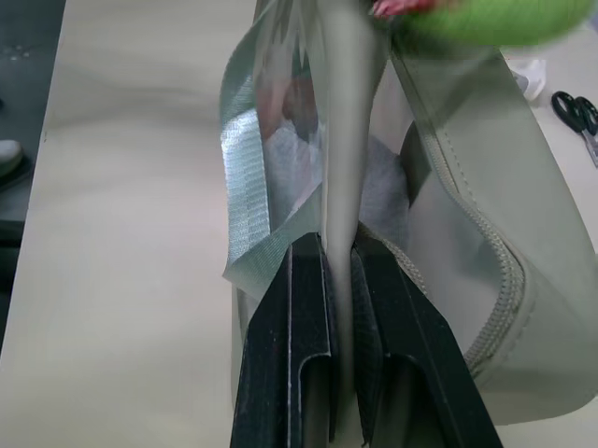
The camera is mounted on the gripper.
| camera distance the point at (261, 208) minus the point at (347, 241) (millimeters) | 96 |
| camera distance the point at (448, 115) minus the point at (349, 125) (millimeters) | 22 |
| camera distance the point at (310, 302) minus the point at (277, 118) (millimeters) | -114 |
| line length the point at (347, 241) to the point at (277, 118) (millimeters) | 117 |
